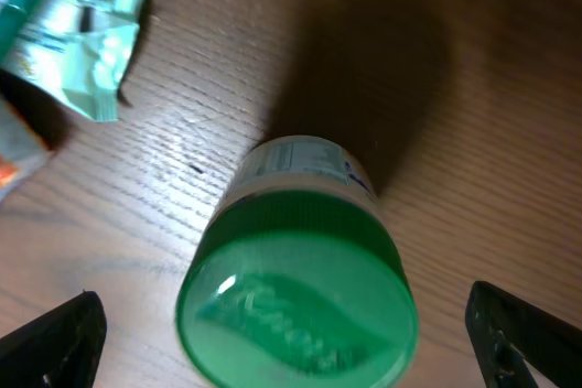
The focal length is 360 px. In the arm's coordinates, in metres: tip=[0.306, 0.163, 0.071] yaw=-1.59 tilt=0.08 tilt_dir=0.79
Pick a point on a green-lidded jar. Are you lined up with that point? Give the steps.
Green-lidded jar: pixel (297, 316)
Spot straight below the gripper: (277, 319)
Offset right in the picture ≈ 0.005 m
Offset up in the picture ≈ 0.003 m
Picture right, in the arm's axes = (cos(yaw), sin(yaw)) = (cos(-1.59), sin(-1.59)) = (-0.019, -1.000)
Picture up, in the arm's axes = (-sin(yaw), cos(yaw)) = (1.000, -0.019)
Move = offset right * picture right + offset up * picture up = 0.005 * (-0.019, -1.000) + 0.003 * (1.000, -0.019) = (0.003, -0.005) m
New position = tip + move = (0.306, 0.163) + (0.003, -0.005) = (0.309, 0.158) m
Length of the move = sqrt(0.003^2 + (-0.005)^2) = 0.006 m
Lined up (within 0.02 m)? 0.006 < 0.02, so yes
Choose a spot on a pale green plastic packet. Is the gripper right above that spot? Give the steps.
Pale green plastic packet: pixel (72, 58)
Spot straight below the gripper: (277, 319)
Offset right in the picture ≈ -0.082 m
Offset up in the picture ≈ 0.064 m
Picture right, in the arm's axes = (cos(yaw), sin(yaw)) = (cos(-1.59), sin(-1.59)) = (-0.019, -1.000)
Picture up, in the arm's axes = (-sin(yaw), cos(yaw)) = (1.000, -0.019)
Move = offset right * picture right + offset up * picture up = -0.082 * (-0.019, -1.000) + 0.064 * (1.000, -0.019) = (0.066, 0.081) m
New position = tip + move = (0.306, 0.163) + (0.066, 0.081) = (0.372, 0.244) m
Length of the move = sqrt(0.066^2 + 0.081^2) = 0.104 m
Lined up (within 0.02 m)? 0.104 >= 0.02, so no
